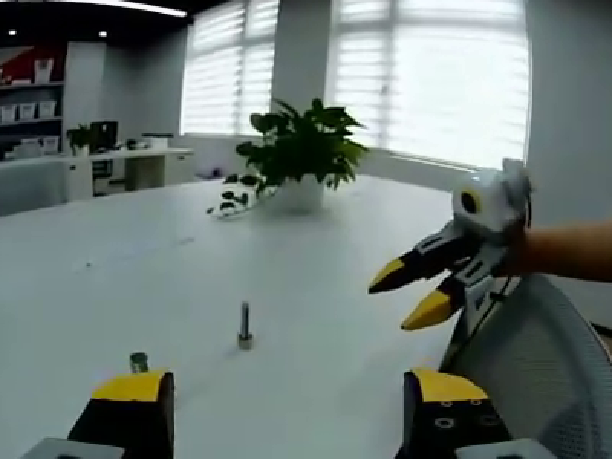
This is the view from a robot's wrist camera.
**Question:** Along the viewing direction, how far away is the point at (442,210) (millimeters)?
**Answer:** approx. 1340 mm

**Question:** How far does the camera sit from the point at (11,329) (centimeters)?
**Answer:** approx. 29.1 cm

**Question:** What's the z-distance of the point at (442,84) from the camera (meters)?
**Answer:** approx. 2.223 m

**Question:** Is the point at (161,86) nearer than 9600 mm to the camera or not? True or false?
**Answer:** true

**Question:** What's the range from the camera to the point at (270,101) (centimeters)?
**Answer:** approx. 324.4 cm

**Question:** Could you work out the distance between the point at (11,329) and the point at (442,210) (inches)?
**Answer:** approx. 58.0 in

